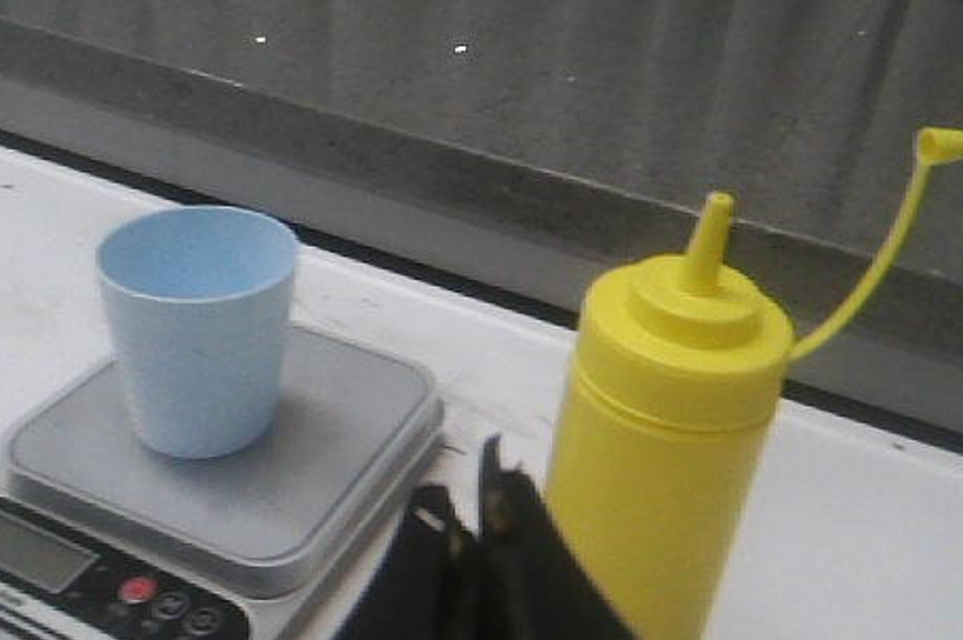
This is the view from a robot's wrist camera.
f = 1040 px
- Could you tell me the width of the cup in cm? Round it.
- 6 cm
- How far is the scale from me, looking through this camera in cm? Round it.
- 38 cm
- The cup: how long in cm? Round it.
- 10 cm
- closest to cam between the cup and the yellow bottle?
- the yellow bottle
